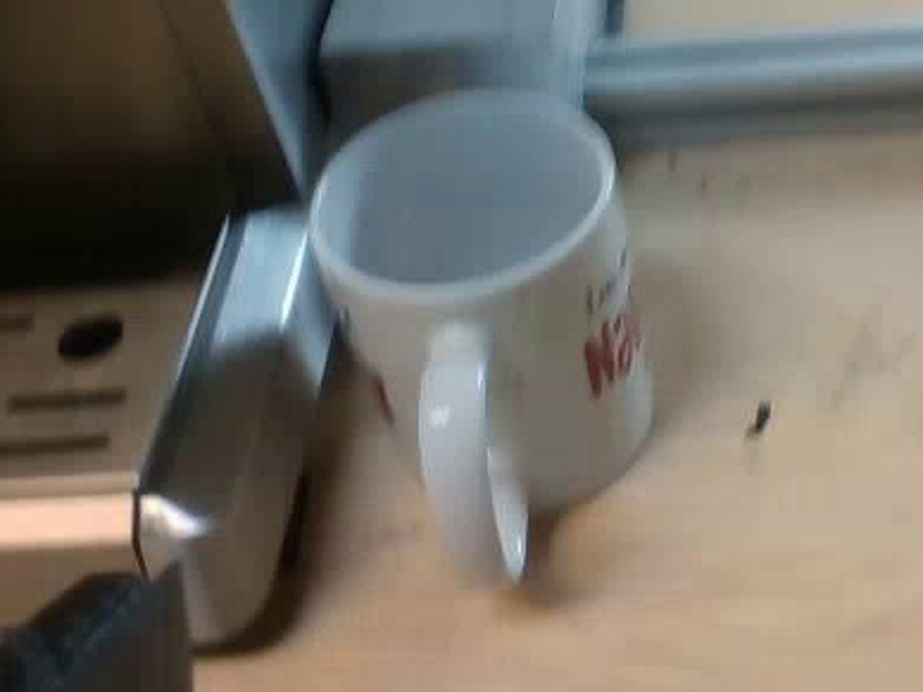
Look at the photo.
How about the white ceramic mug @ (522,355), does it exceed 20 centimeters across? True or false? False
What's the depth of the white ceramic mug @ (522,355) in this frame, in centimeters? 36.5 centimeters or so.
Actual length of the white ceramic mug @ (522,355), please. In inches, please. About 4.7 inches.
